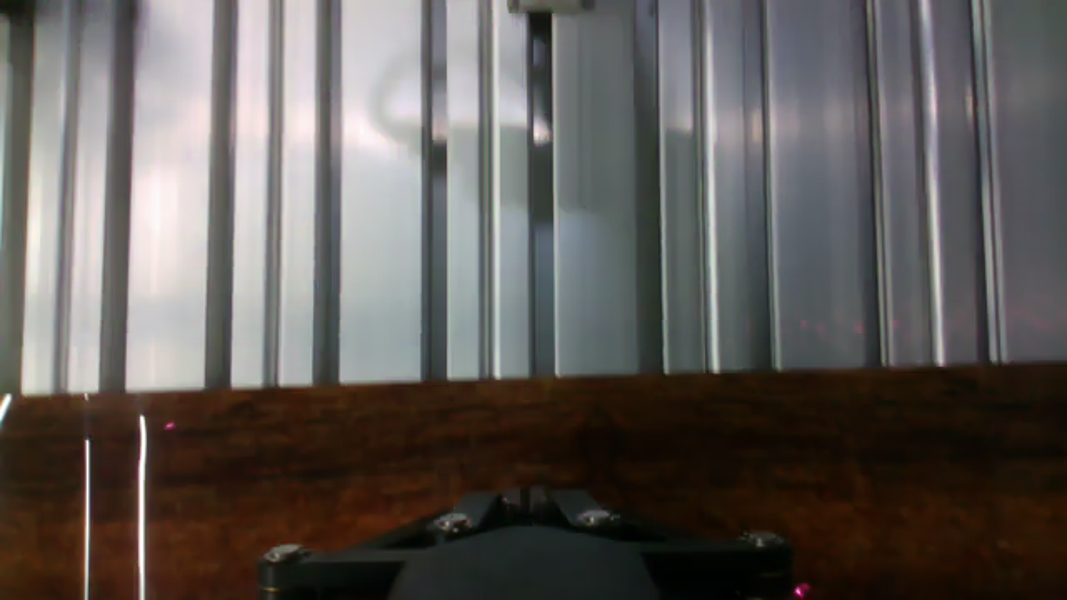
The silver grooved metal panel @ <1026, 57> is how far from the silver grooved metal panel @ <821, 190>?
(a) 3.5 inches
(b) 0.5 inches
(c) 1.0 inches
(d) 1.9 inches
a
